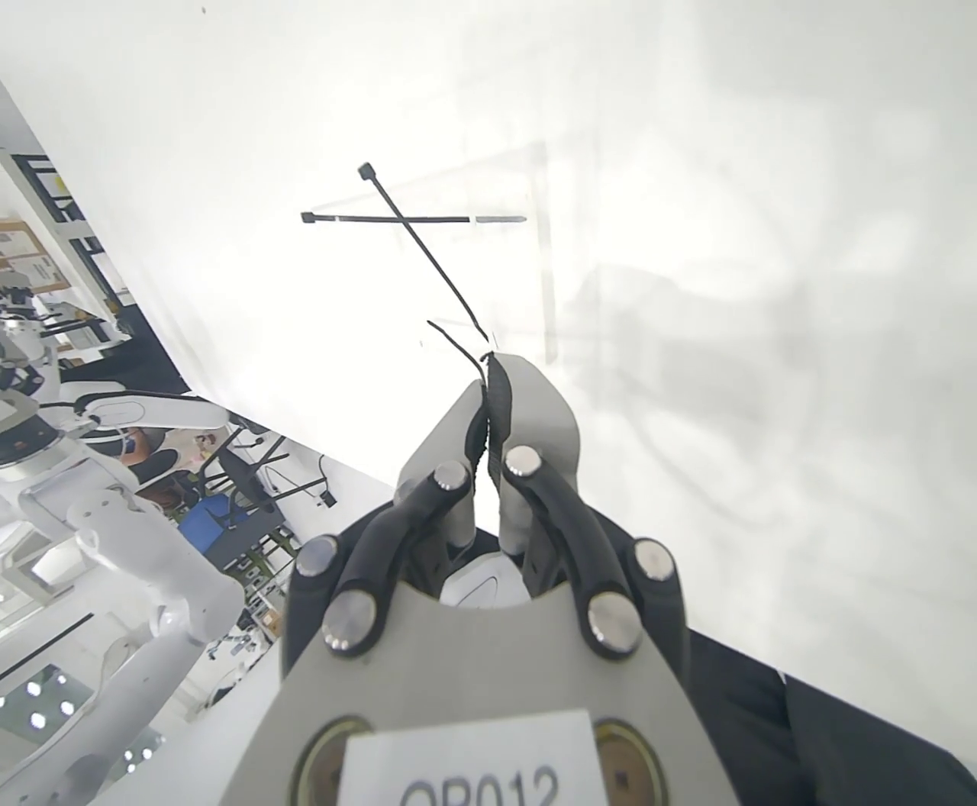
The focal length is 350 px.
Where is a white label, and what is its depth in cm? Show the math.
Pixel: (540, 759)
Endpoints: (344, 757), (597, 757)
Apparent size = 597 - 344 = 253 px
True size ~ 3.3 cm
Depth = focal length * true size / apparent size = 350 * 3.3 / 253 = 4.6 cm
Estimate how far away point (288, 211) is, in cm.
23.3
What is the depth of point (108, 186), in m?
0.399
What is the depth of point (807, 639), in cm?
16.5
